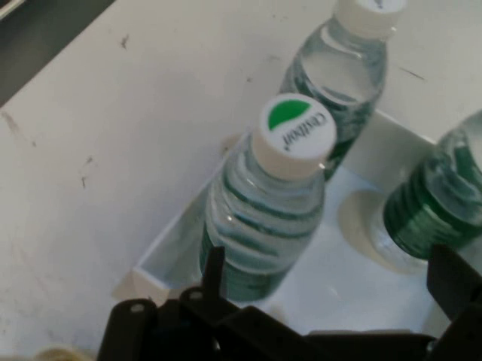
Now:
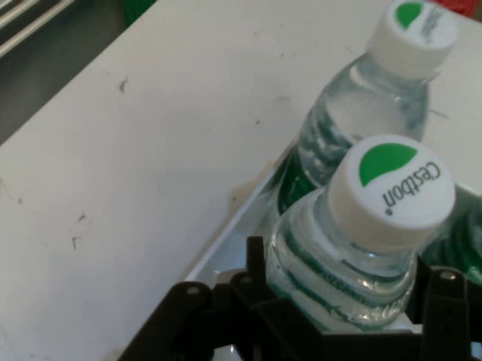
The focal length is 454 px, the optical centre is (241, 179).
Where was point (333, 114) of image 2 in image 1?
[307, 71]
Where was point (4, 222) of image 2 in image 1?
[19, 163]
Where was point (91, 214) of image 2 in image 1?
[96, 158]
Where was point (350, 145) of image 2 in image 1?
[320, 97]
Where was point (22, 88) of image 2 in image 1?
[28, 44]
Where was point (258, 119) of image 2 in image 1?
[249, 77]
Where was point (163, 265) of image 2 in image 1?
[161, 204]
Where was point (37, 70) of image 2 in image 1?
[41, 26]
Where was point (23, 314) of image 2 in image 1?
[39, 241]
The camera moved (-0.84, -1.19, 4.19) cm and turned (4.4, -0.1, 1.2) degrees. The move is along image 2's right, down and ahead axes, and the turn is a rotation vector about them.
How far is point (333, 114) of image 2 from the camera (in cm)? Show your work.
Match in image 1: (307, 71)
Lens distortion: small
With the camera's turn undone = (307, 71) rotated by (-4.4, 0.1, -1.2) degrees = (305, 106)
Disparity in x = 305 - 333 = -28 px
Pixels from centre = 305 - 241 = 64 px
Depth = (focal length * move right - pixels from centre * move ahead) / disparity = (454 * (-0.84) - 64 * 4.19) / (-28) = (-381.36 - 268.16) / (-28) = -649.52 / (-28) = 23.2 cm
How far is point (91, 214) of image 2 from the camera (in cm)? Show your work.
Match in image 1: (96, 158)
Lens distortion: small
With the camera's turn undone = (96, 158) rotated by (-4.4, 0.1, -1.2) degrees = (97, 196)
Disparity in y = 196 - 214 = -18 px
Pixels from centre = 196 - 179 = 17 px
Depth = (focal length * move down - pixels from centre * move ahead) / disparity = (454 * (-1.19) - 17 * 4.19) / (-18) = (-540.26 - 71.23) / (-18) = -611.49 / (-18) = 34.0 cm
